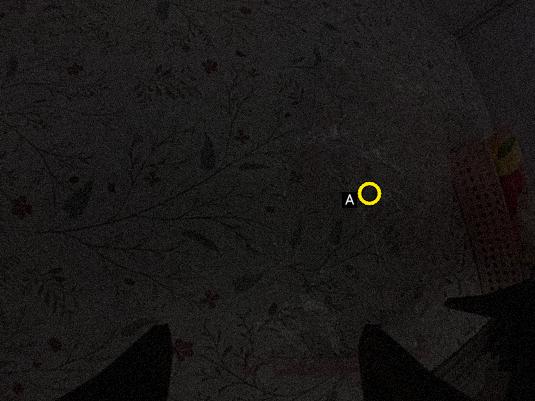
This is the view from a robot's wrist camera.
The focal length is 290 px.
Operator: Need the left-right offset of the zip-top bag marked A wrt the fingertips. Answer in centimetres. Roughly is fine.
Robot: Right 11 cm
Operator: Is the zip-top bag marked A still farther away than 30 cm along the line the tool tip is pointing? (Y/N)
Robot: N
